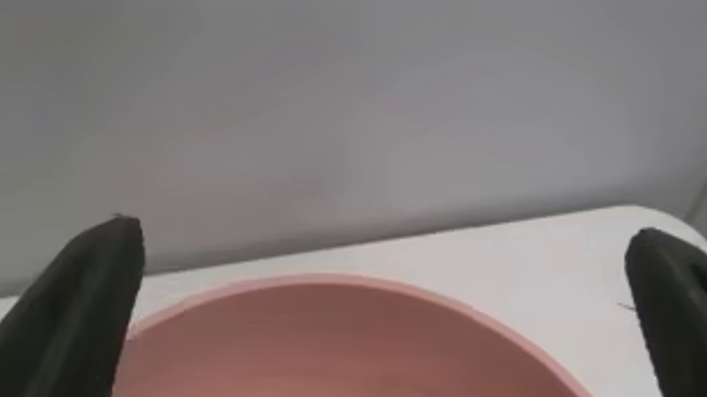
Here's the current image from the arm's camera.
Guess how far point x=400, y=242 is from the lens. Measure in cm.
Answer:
Approximately 29.2 cm.
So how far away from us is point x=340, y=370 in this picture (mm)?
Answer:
206 mm, roughly.
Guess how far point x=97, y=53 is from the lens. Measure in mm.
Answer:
About 201 mm from the camera.
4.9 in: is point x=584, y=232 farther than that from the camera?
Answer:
Yes
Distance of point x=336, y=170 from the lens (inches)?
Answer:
About 10.2 in.
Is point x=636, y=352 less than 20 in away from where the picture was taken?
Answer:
Yes
